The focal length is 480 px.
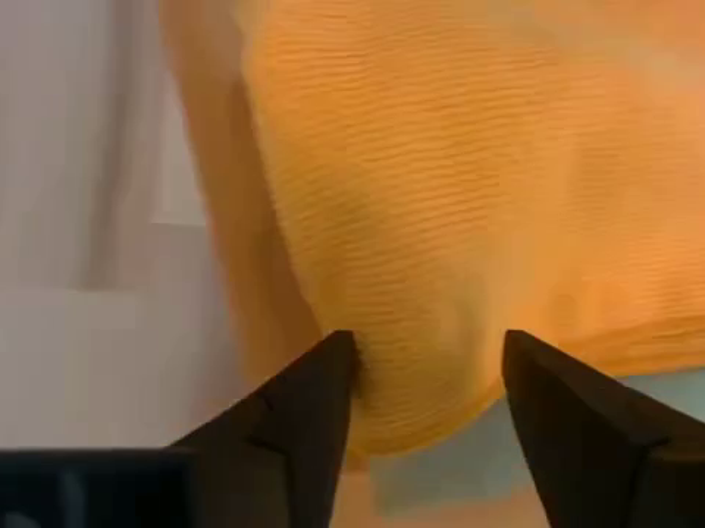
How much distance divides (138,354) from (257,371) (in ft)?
0.140

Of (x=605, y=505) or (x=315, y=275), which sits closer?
(x=605, y=505)

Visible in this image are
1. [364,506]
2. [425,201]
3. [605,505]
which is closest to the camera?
[605,505]

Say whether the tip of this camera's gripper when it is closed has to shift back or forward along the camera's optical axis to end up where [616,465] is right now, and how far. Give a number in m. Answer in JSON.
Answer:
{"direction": "back", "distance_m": 0.046}

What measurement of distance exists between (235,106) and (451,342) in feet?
0.416

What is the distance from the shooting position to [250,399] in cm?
7.3

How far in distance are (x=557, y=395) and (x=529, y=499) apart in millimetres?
124

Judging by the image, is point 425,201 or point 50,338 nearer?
point 425,201

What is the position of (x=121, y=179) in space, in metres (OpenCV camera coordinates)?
(-0.087, -0.032, 0.189)

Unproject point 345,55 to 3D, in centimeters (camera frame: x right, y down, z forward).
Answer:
(-0.1, -5.7, 13.0)

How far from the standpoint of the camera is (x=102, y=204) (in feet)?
0.613

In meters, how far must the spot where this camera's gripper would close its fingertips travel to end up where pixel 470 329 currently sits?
0.020

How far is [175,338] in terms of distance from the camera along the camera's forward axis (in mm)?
180

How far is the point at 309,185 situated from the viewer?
0.125 metres

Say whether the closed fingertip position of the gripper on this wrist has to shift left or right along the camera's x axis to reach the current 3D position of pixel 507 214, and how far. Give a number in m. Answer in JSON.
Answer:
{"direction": "right", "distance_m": 0.024}

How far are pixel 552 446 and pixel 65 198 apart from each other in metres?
0.186

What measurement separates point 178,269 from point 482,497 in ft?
0.474

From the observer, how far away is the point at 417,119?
0.127 m

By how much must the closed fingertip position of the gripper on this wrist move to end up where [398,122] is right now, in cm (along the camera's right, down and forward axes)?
(-0.7, -5.7, 1.8)

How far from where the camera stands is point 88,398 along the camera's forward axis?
17.5 centimetres

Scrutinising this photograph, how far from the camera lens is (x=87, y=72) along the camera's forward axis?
195 millimetres

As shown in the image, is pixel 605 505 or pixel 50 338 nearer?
pixel 605 505

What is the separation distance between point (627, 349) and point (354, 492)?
11.2 cm

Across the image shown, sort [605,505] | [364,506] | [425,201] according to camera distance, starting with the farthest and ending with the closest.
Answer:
[364,506]
[425,201]
[605,505]

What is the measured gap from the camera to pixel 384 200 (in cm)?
12.2

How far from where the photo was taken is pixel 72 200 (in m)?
0.187

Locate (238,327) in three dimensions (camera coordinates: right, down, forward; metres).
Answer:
(-0.042, 0.024, 0.182)
